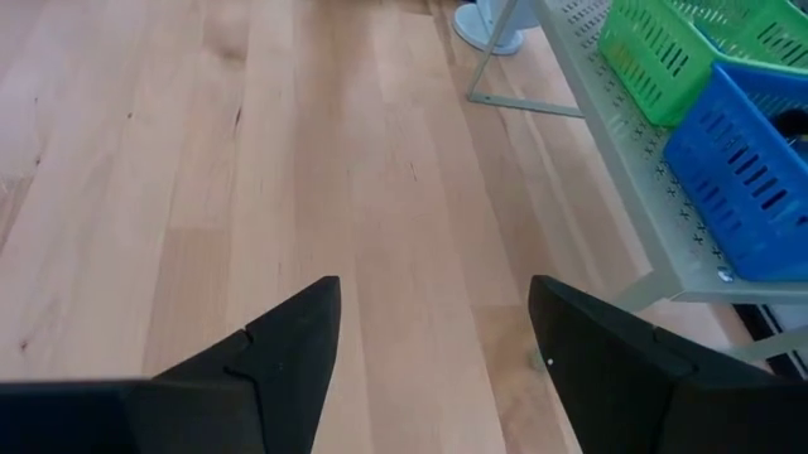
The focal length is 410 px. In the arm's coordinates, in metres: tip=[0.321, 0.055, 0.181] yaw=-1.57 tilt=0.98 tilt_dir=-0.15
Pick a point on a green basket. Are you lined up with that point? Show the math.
Green basket: pixel (660, 54)
Spot straight below the gripper: (351, 420)
Gap right in the image ≈ 0.158 m
Gap up in the image ≈ 0.187 m
Image right, in the arm's axes = (cos(yaw), sin(yaw)) = (cos(-1.57), sin(-1.57)) = (0.001, -1.000)
Image up, in the arm's axes = (-sin(yaw), cos(yaw)) = (1.000, 0.001)
Move = gap right · image right + gap up · image up = 0.158 · (0.001, -1.000) + 0.187 · (1.000, 0.001) = (0.187, -0.158) m
Target = tip + move = (0.321, 0.055) + (0.187, -0.158) = (0.508, -0.103) m
Distance to move = √(0.187² + (-0.158)²) = 0.245 m
Lined up (within 0.02 m)? 0.245 ≥ 0.02, so no
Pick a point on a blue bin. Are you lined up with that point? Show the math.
Blue bin: pixel (739, 169)
Spot straight below the gripper: (351, 420)
Gap right in the image ≈ 0.167 m
Gap up in the image ≈ 0.094 m
Image right, in the arm's axes = (cos(yaw), sin(yaw)) = (cos(-1.57), sin(-1.57)) = (0.001, -1.000)
Image up, in the arm's axes = (-sin(yaw), cos(yaw)) = (1.000, 0.001)
Move = gap right · image right + gap up · image up = 0.167 · (0.001, -1.000) + 0.094 · (1.000, 0.001) = (0.094, -0.167) m
Target = tip + move = (0.321, 0.055) + (0.094, -0.167) = (0.415, -0.112) m
Distance to move = √(0.094² + (-0.167)²) = 0.192 m
Lined up (within 0.02 m)? 0.192 ≥ 0.02, so no
